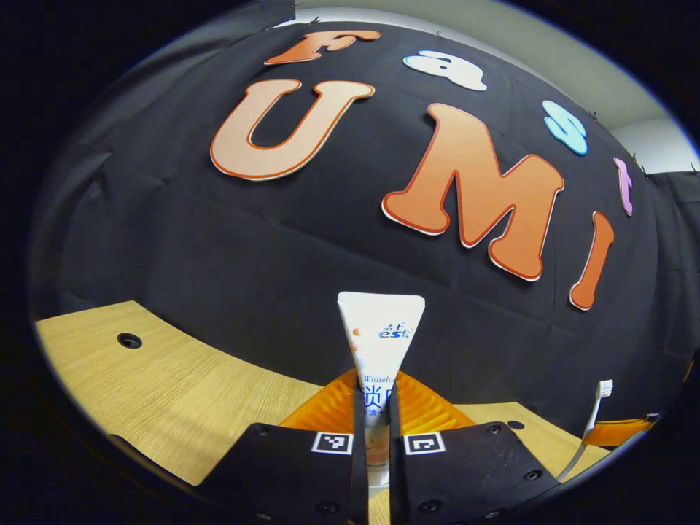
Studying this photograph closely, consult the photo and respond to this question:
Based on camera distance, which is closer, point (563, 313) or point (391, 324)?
point (391, 324)

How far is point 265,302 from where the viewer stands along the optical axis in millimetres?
406

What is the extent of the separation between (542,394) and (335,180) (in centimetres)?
90.8

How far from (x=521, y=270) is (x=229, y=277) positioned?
589 millimetres

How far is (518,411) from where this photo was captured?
419 millimetres

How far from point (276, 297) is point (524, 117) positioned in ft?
2.699

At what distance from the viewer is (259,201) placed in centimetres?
39.3

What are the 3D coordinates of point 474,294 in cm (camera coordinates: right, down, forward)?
(24.2, 7.1, 40.6)

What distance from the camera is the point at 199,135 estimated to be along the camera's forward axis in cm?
38.3

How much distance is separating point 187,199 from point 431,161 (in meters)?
0.501

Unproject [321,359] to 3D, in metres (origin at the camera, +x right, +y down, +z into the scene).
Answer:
(-0.059, 0.213, 0.414)

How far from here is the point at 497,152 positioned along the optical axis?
38.4 cm

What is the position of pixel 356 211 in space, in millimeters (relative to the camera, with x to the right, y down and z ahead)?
(10, -101, 394)

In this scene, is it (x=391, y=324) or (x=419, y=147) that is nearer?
(x=391, y=324)

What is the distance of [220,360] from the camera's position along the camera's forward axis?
0.392m

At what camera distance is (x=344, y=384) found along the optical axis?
0.106 meters

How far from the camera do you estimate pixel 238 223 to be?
39.6 centimetres

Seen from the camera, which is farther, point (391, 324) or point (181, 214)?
point (181, 214)

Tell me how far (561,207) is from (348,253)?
1.756 feet

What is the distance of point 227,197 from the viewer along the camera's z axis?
0.393 m

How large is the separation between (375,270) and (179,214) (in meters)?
0.431
